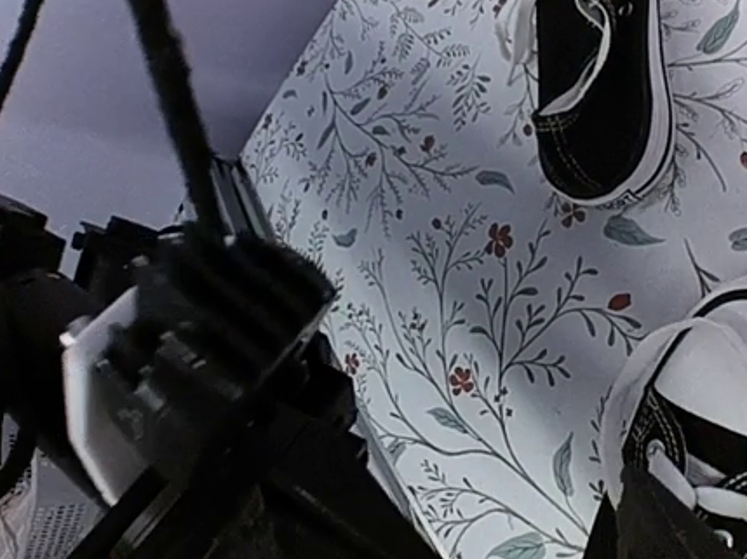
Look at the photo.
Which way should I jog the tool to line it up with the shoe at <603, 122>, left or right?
right
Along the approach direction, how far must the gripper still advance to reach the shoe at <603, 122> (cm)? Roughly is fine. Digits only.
17
